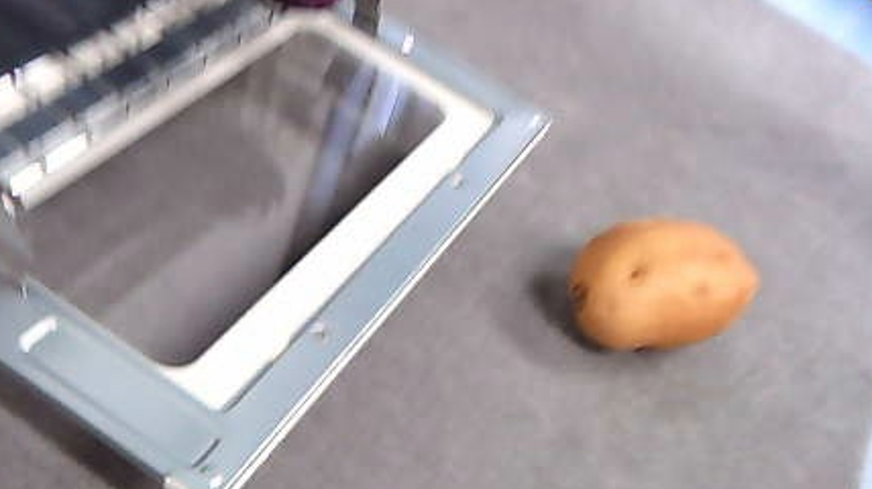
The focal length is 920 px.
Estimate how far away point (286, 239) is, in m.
0.427
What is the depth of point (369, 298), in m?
0.357
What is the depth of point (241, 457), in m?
0.298
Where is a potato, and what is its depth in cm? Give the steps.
Location: (652, 282)
Opposite edges: (569, 287), (758, 278)
Apparent size = sqrt((758 - 569)^2 + (287 - 278)^2) = 189 px
True size ≈ 9.1 cm
Distance from the camera = focal length * true size / apparent size = 920 * 9.1 / 189 = 44.3 cm
